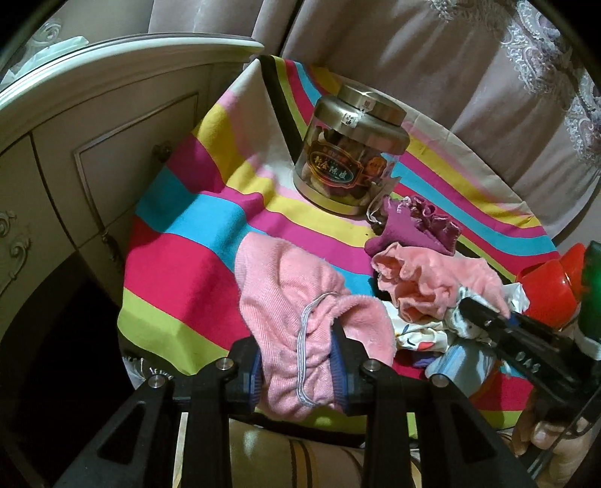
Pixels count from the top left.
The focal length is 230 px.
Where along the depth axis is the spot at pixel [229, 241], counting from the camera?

Approximately 20.2 centimetres

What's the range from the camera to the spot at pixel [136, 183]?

Approximately 20.6 centimetres

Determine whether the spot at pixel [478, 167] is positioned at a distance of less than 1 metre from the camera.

Yes

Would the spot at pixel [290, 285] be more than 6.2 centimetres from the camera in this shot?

Yes

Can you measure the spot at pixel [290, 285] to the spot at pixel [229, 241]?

Approximately 11.5 centimetres

